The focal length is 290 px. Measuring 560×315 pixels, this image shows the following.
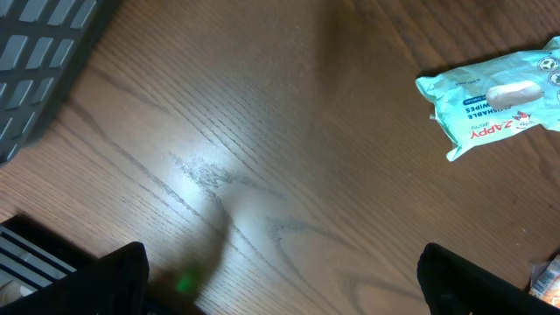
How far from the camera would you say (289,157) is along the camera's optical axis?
29.2 cm

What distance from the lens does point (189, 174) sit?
0.982 ft

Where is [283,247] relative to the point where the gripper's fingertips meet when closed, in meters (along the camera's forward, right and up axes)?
(0.225, 0.002, -0.067)

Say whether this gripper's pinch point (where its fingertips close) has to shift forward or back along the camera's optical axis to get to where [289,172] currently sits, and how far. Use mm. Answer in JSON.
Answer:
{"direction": "forward", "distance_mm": 201}

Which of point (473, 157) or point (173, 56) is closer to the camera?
point (173, 56)

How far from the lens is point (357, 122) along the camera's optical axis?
0.923ft

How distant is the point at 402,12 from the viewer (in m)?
0.25

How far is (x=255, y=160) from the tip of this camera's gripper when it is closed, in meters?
0.20

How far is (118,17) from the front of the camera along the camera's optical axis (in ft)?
0.85

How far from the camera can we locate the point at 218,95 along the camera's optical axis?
277 millimetres

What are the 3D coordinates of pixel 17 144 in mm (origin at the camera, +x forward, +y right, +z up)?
(259, -245, 12)

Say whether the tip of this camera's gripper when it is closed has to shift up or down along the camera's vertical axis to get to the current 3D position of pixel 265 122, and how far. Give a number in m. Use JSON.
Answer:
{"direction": "up", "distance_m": 0.069}

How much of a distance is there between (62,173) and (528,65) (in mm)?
460

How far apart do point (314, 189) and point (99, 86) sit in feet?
0.78

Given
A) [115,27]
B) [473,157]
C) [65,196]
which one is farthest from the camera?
[65,196]

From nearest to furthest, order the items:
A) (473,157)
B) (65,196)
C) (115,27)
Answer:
1. (115,27)
2. (473,157)
3. (65,196)

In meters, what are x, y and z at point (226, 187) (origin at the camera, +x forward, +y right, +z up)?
(0.302, -0.059, -0.031)

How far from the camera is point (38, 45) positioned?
197 millimetres

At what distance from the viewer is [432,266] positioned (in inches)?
3.43

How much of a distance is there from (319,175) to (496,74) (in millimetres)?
180

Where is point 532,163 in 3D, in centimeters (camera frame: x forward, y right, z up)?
(28.9, 25.8, -0.5)

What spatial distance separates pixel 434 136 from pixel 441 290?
23.5 centimetres

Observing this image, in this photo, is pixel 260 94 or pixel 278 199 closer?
pixel 260 94

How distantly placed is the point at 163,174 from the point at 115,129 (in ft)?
0.22

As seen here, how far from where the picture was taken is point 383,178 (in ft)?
0.97

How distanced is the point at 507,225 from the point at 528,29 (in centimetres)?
19.9

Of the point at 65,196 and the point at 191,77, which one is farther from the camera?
the point at 65,196
